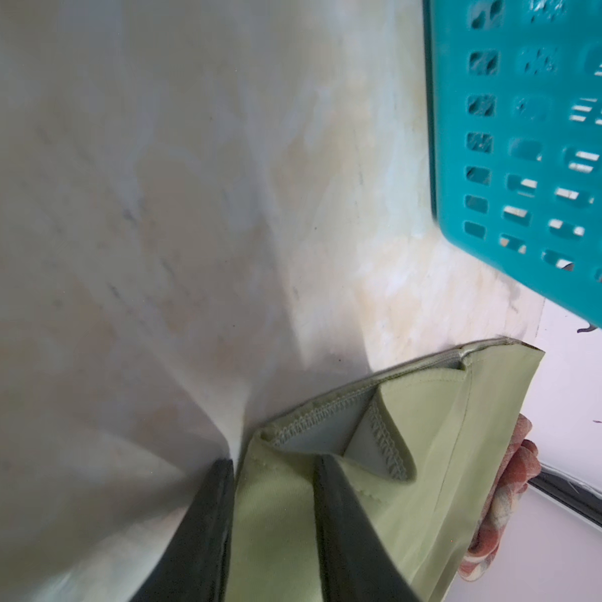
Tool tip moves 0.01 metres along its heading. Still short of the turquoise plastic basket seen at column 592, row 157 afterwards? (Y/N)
Y
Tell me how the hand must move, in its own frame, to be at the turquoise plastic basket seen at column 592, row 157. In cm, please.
The gripper should go 8.4 centimetres right, 7.8 centimetres up and 3.0 centimetres forward.
